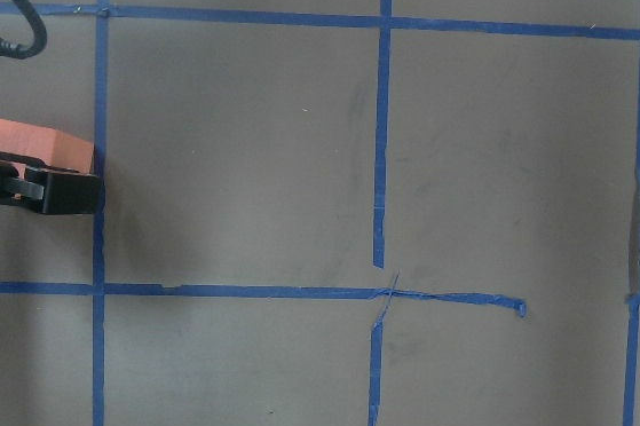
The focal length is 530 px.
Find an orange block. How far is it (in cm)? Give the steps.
Position in the image: (57, 148)
Edges: (42, 160), (49, 128)
Span in the image = √((49 - 42)² + (160 - 128)²) = 33 px
Actual span ≈ 2.4 cm
Depth = focal length × actual span / span in the image = 530 × 2.4 / 33 = 38.5 cm
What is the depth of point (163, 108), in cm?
45.9
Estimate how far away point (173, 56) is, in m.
0.456
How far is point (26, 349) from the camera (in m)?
0.467
